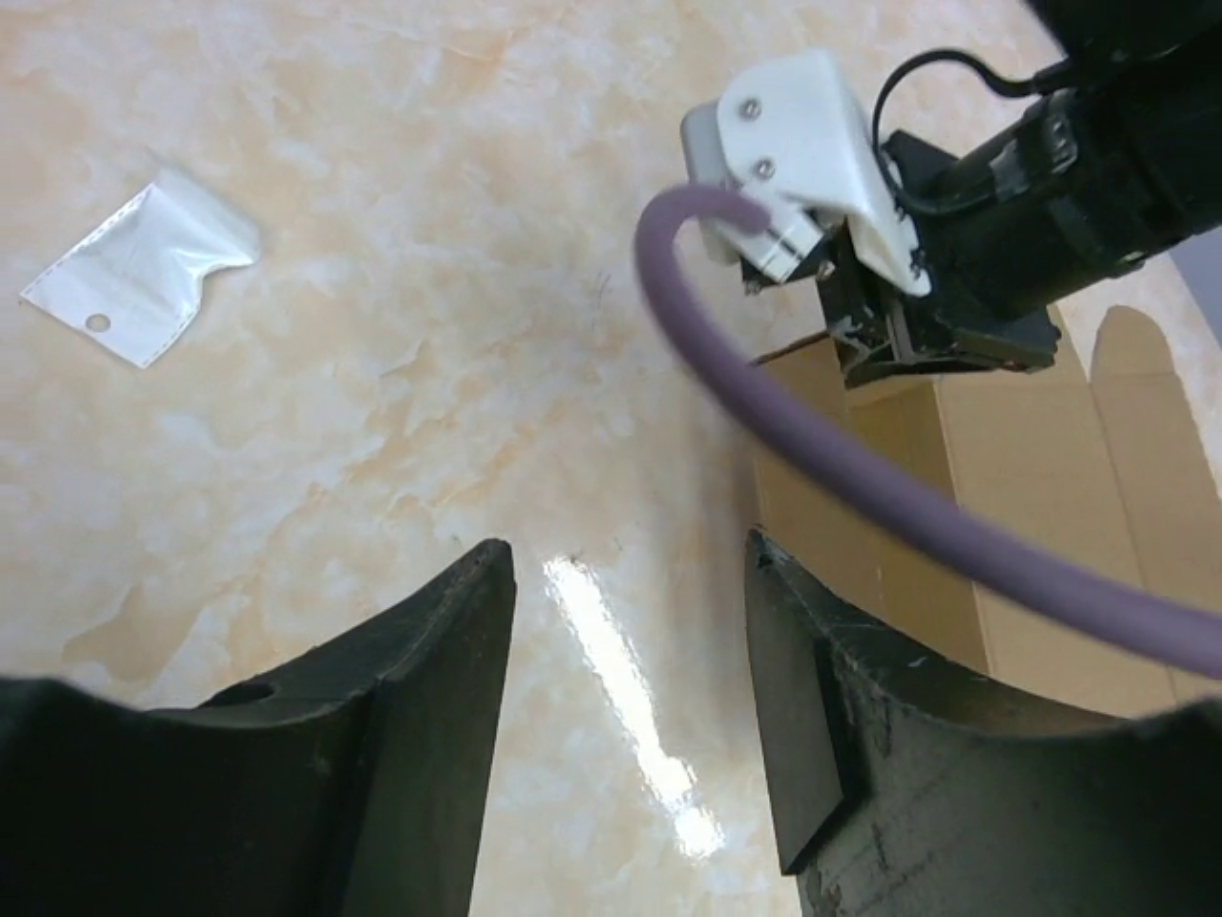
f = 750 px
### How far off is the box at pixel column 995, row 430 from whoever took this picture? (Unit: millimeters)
321 mm.

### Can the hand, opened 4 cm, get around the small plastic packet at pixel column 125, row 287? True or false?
False.

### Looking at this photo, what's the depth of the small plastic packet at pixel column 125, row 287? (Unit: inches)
11.3 in.

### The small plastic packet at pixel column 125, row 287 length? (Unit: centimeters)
7.7 cm.

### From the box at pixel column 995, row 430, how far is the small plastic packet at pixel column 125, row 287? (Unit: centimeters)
36.1 cm.

